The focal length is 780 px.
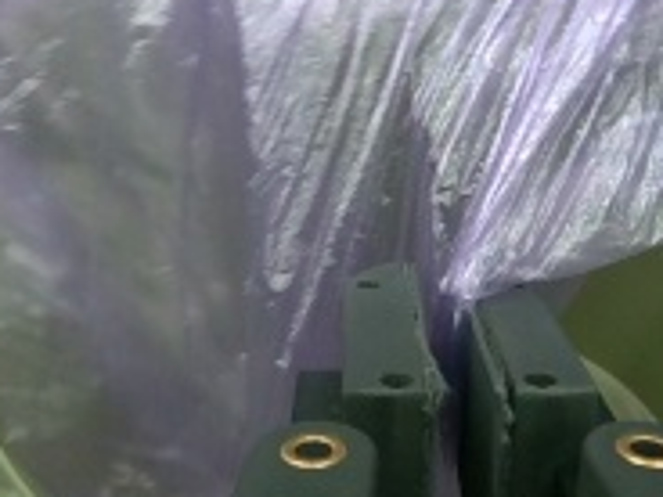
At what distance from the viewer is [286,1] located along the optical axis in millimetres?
121

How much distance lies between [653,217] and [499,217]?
20 millimetres

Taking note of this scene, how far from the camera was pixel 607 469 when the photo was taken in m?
0.067

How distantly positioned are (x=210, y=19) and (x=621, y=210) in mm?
69

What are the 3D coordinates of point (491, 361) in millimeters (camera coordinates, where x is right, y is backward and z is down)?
(18, -84, 12)

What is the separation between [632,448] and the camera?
7.1 centimetres

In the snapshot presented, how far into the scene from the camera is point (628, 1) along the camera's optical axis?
0.369ft

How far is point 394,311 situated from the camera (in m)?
0.090

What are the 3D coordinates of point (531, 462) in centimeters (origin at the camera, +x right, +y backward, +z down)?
(2.0, -7.6, 2.2)

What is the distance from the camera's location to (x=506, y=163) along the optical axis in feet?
0.332

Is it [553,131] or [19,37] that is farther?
[19,37]

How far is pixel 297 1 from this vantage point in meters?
0.121

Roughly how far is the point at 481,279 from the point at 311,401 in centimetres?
2.6

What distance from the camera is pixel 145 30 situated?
13.0cm

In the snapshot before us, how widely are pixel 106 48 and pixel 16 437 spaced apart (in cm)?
7.2

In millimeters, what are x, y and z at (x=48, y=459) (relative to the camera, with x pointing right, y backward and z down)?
(-52, -144, 39)

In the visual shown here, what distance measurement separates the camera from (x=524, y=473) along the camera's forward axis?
7.6 centimetres

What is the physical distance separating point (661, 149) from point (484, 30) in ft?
0.097
